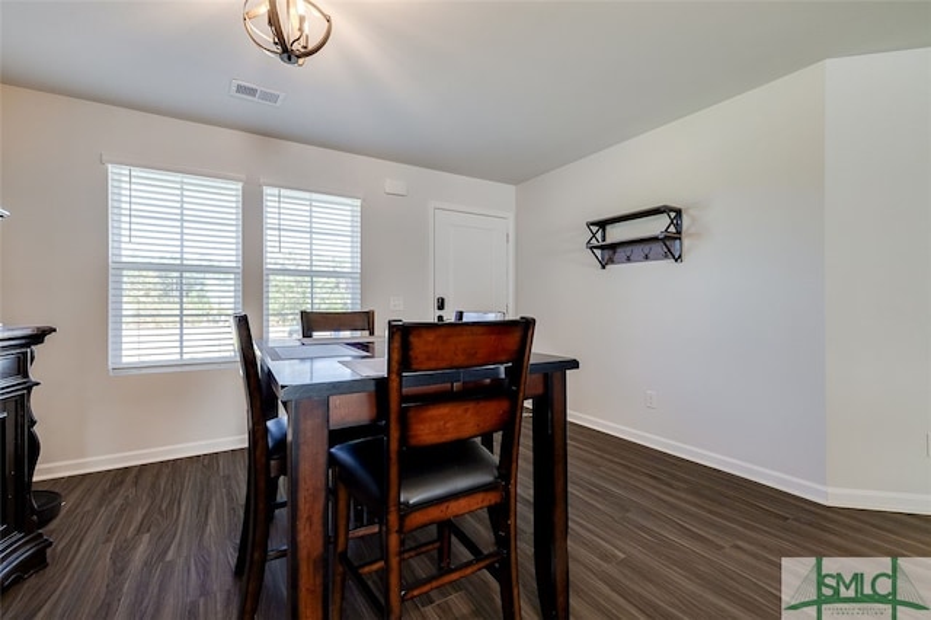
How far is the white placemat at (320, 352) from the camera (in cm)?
170.0
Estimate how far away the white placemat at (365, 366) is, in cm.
129.6
